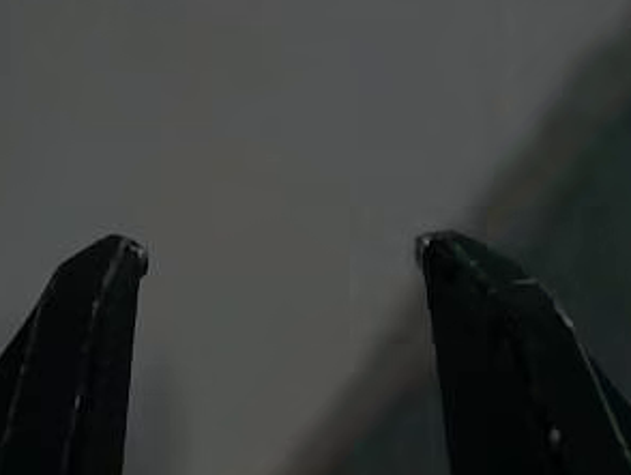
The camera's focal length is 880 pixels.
[request] What's the z-distance of the point at x=280, y=235 from the camera? A rough figure will do. Don't use digits.
[reply] four hundred forty-eight millimetres
[request] Would you say the point at x=370, y=48 lies more than 210 millimetres from where the camera is?
[reply] yes
[request] Depth comparison between the point at x=606, y=160 and the point at x=355, y=155: which is farther?
[reply] the point at x=355, y=155
